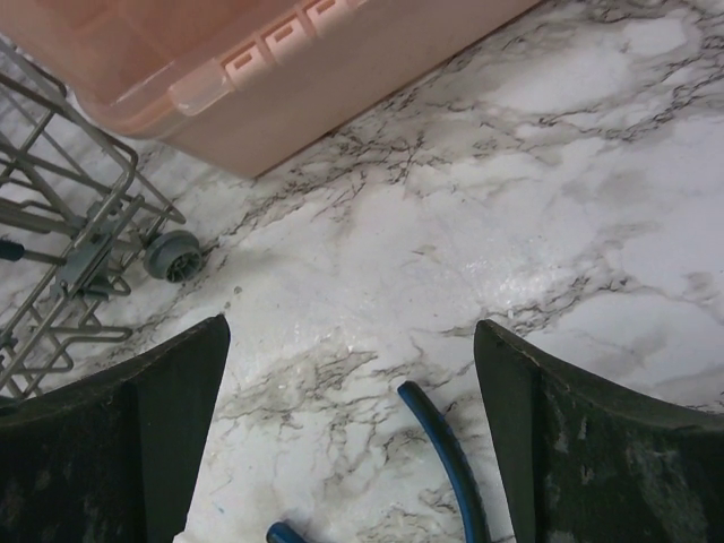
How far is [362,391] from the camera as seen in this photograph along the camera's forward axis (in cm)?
25.7

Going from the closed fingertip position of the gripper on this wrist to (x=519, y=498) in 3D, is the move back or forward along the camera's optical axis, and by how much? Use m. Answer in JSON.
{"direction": "back", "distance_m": 0.043}

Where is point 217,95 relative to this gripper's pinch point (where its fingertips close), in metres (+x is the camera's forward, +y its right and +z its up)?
(0.036, -0.056, 0.095)

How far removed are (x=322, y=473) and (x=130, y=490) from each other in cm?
18.0

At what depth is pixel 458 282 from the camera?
0.254 metres

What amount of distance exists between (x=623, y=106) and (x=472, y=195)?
0.097 meters

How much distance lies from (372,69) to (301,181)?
0.086 m

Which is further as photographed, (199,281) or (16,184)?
(16,184)

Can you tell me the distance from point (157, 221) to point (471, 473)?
0.225 metres

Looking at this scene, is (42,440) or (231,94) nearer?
(42,440)

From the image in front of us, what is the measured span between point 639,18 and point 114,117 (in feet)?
0.937

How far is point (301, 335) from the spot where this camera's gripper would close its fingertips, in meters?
0.130

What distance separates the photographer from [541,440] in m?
0.093

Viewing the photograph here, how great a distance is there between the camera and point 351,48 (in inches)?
8.25

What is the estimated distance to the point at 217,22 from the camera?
17.4 cm

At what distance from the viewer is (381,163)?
27.9 centimetres

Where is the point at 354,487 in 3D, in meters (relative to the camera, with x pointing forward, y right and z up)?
(0.249, -0.006, -0.120)

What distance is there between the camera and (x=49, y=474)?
0.067 meters

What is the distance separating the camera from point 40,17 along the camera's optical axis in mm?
148

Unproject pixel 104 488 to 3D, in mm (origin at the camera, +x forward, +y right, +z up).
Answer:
(81, -49, -40)

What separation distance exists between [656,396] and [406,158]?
0.187 metres

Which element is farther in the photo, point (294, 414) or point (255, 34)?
point (294, 414)

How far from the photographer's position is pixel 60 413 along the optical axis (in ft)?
0.245

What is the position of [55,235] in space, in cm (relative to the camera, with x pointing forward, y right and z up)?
(33.9, -23.9, 3.0)

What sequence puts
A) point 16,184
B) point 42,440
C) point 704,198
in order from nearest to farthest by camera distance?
1. point 42,440
2. point 704,198
3. point 16,184

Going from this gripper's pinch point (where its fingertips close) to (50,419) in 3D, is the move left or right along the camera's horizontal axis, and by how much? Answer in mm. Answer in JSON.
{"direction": "left", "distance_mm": 46}

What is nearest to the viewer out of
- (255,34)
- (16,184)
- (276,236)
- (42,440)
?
(42,440)
